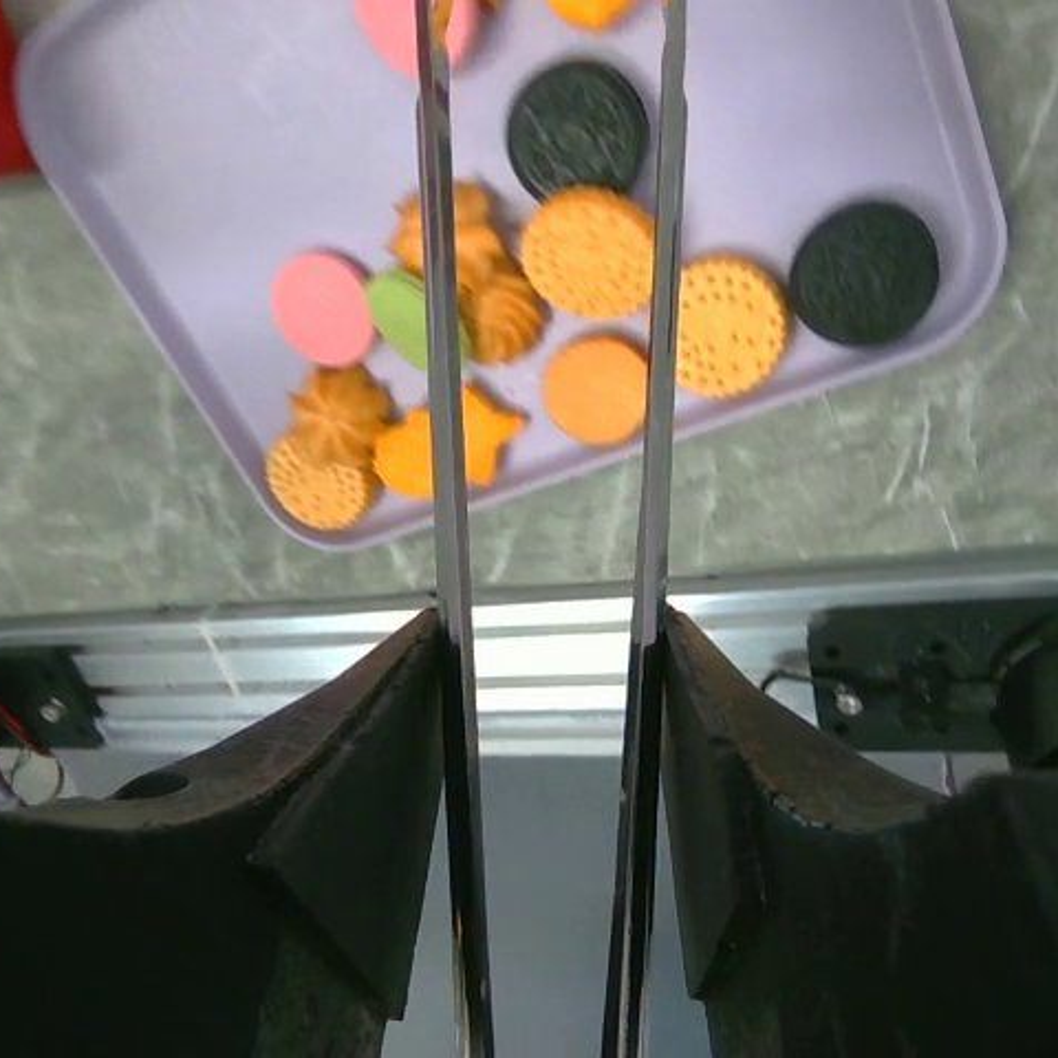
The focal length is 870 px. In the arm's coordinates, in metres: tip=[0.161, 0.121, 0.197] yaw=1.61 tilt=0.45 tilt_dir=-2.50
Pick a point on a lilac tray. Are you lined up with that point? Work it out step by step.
Lilac tray: pixel (217, 137)
Going straight down, the gripper lands at: (706, 338)
Error right in the picture ~ -0.185 m
Error up in the picture ~ 0.059 m
Picture right, in the arm's axes = (cos(yaw), sin(yaw)) = (cos(1.61), sin(1.61)) = (-0.039, 0.999)
Picture up, in the arm's axes = (-sin(yaw), cos(yaw)) = (-0.999, -0.039)
Move = error right * picture right + error up * picture up = -0.185 * (-0.039, 0.999) + 0.059 * (-0.999, -0.039) = (-0.052, -0.187) m
Target = tip + move = (0.161, 0.121) + (-0.052, -0.187) = (0.109, -0.066) m
Length of the move = sqrt((-0.052)**2 + (-0.187)**2) = 0.194 m
Lined up (within 0.02 m)? 0.194 >= 0.02, so no
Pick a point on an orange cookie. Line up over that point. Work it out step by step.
Orange cookie: pixel (589, 243)
Going straight down, the gripper lands at: (706, 338)
Error right in the picture ~ -0.038 m
Error up in the picture ~ 0.032 m
Picture right, in the arm's axes = (cos(yaw), sin(yaw)) = (cos(1.61), sin(1.61)) = (-0.039, 0.999)
Picture up, in the arm's axes = (-sin(yaw), cos(yaw)) = (-0.999, -0.039)
Move = error right * picture right + error up * picture up = -0.038 * (-0.039, 0.999) + 0.032 * (-0.999, -0.039) = (-0.030, -0.039) m
Target = tip + move = (0.161, 0.121) + (-0.030, -0.039) = (0.131, 0.082) m
Length of the move = sqrt((-0.030)**2 + (-0.039)**2) = 0.049 m
Lined up already (within 0.02 m)? 0.049 >= 0.02, so no
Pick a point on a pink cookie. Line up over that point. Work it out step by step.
Pink cookie: pixel (318, 287)
Going straight down, the gripper lands at: (706, 338)
Error right in the picture ~ -0.149 m
Error up in the picture ~ 0.008 m
Picture right, in the arm's axes = (cos(yaw), sin(yaw)) = (cos(1.61), sin(1.61)) = (-0.039, 0.999)
Picture up, in the arm's axes = (-sin(yaw), cos(yaw)) = (-0.999, -0.039)
Move = error right * picture right + error up * picture up = -0.149 * (-0.039, 0.999) + 0.008 * (-0.999, -0.039) = (-0.002, -0.149) m
Target = tip + move = (0.161, 0.121) + (-0.002, -0.149) = (0.159, -0.028) m
Length of the move = sqrt((-0.002)**2 + (-0.149)**2) = 0.149 m
Lined up already (within 0.02 m)? 0.149 >= 0.02, so no
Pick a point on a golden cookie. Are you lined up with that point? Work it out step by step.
Golden cookie: pixel (329, 497)
Going straight down, the gripper lands at: (706, 338)
Error right in the picture ~ -0.155 m
Error up in the picture ~ -0.081 m
Picture right, in the arm's axes = (cos(yaw), sin(yaw)) = (cos(1.61), sin(1.61)) = (-0.039, 0.999)
Picture up, in the arm's axes = (-sin(yaw), cos(yaw)) = (-0.999, -0.039)
Move = error right * picture right + error up * picture up = -0.155 * (-0.039, 0.999) + (-0.081) * (-0.999, -0.039) = (0.087, -0.152) m
Target = tip + move = (0.161, 0.121) + (0.087, -0.152) = (0.248, -0.031) m
Length of the move = sqrt(0.087**2 + (-0.152)**2) = 0.175 m
Lined up (within 0.02 m)? 0.175 >= 0.02, so no
